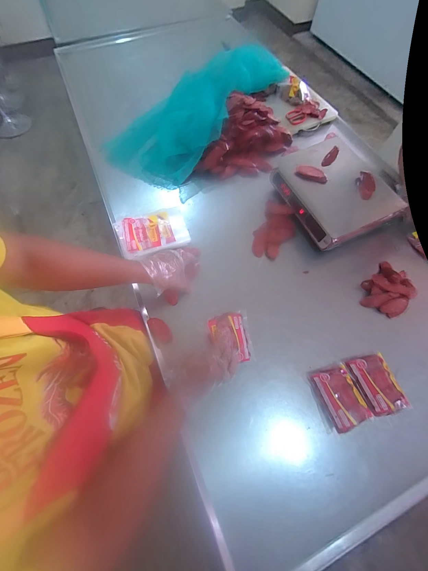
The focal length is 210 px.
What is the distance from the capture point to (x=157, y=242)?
707 mm

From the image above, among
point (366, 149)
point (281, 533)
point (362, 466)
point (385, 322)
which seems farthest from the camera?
point (366, 149)

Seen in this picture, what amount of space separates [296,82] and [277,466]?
1408 millimetres

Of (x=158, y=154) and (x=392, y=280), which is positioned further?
(x=158, y=154)

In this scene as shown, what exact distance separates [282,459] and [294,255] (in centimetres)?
55.4

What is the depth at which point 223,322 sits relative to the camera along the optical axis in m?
0.594

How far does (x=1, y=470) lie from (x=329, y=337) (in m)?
0.671

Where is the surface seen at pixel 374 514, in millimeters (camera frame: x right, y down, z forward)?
(352, 502, 469)

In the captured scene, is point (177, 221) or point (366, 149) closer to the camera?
point (177, 221)

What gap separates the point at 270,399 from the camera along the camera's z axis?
551mm

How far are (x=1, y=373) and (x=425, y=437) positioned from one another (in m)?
0.814

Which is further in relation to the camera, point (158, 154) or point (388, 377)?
point (158, 154)

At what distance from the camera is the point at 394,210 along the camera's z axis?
62.6 centimetres

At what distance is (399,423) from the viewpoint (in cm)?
52.4

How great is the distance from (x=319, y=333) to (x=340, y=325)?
6.6 cm

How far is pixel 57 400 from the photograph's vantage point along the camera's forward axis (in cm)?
26.0

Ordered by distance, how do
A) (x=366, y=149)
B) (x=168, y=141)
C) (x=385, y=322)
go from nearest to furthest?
1. (x=385, y=322)
2. (x=168, y=141)
3. (x=366, y=149)

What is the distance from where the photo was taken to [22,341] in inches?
9.58

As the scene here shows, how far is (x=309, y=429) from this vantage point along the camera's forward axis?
0.525 meters

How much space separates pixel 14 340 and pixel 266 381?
20.53 inches

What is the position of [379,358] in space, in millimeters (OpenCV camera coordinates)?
(433, 190, 560)

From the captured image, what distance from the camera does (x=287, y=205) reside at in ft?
2.427

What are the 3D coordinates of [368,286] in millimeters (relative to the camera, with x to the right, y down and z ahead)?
(474, 4, 658)
